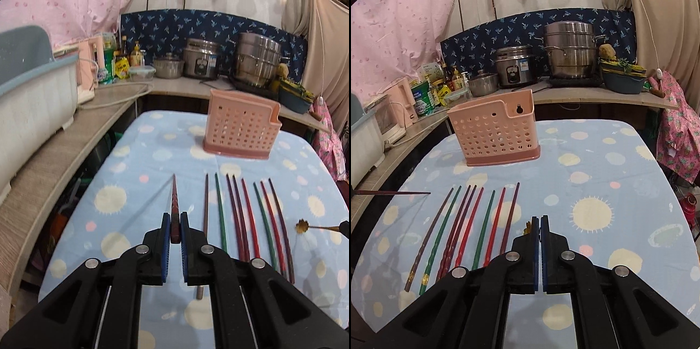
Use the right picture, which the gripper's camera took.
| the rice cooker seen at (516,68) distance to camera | 83.6 centimetres |
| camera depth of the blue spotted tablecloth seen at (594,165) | 33.1 centimetres |
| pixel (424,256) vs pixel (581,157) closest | Pixel (424,256) |
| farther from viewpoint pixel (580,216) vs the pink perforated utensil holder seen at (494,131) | The pink perforated utensil holder seen at (494,131) |
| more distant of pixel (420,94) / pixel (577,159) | Pixel (420,94) |
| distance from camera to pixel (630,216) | 22.3 centimetres |
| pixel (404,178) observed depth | 61.8 centimetres |
